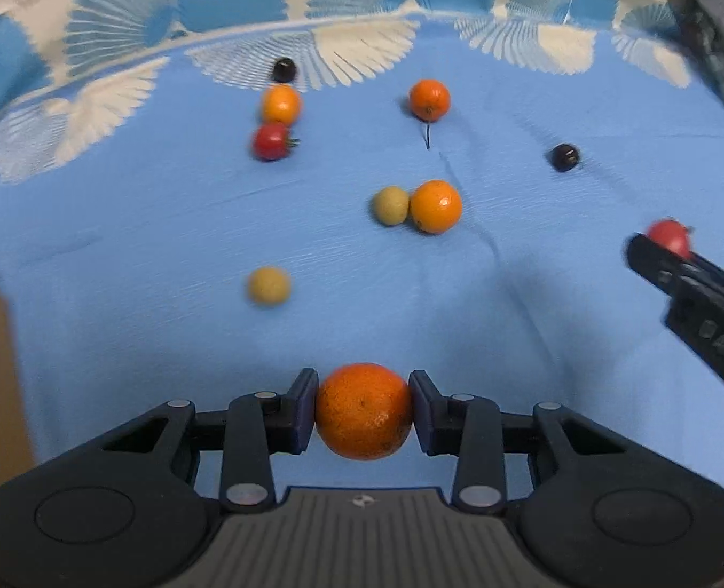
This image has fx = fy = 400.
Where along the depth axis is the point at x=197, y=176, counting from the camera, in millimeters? 294 millimeters
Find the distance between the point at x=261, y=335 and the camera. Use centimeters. 24.5 centimeters
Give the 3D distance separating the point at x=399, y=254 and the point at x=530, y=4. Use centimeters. 49.8 centimeters
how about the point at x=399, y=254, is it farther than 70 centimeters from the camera no
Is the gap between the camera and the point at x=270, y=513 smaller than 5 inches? yes
